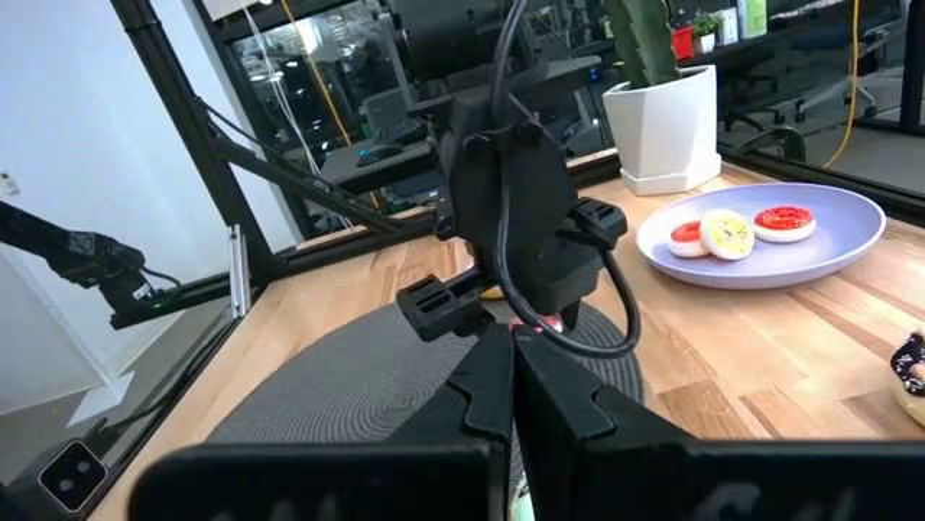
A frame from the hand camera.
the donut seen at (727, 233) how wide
4.9 cm.
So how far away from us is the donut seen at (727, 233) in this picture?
42.4 cm.
